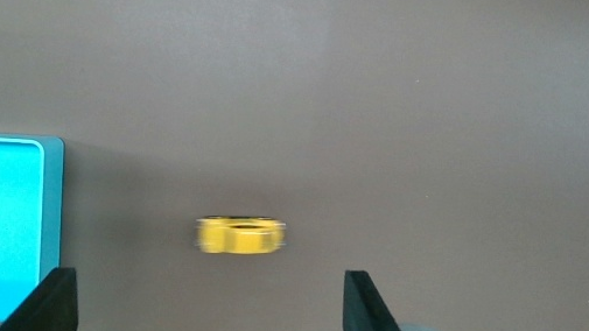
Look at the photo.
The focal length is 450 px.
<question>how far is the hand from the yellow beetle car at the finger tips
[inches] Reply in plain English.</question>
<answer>About 16.7in straight-line.</answer>
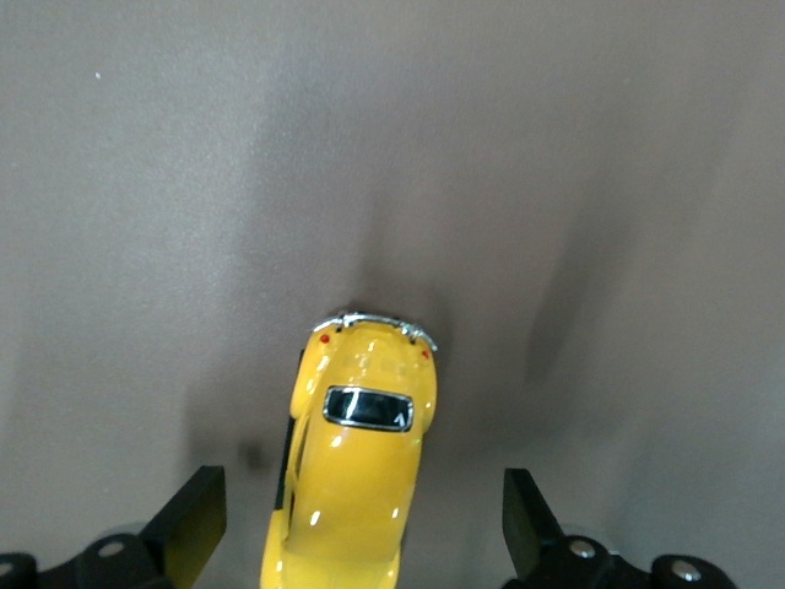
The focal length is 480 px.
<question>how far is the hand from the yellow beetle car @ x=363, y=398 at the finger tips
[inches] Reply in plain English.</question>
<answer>About 1.6in straight-line.</answer>
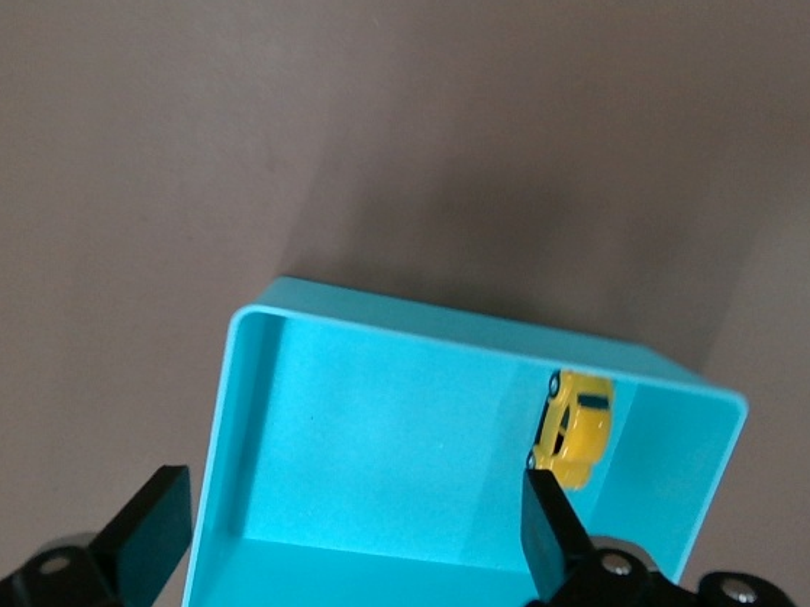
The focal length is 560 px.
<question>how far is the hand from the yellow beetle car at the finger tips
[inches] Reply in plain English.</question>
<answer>About 10.9in straight-line.</answer>
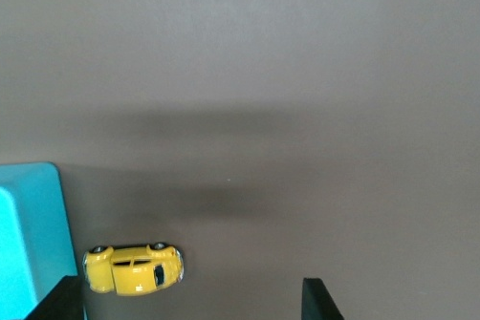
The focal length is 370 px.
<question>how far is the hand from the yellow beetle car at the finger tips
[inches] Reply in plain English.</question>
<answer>About 10.0in straight-line.</answer>
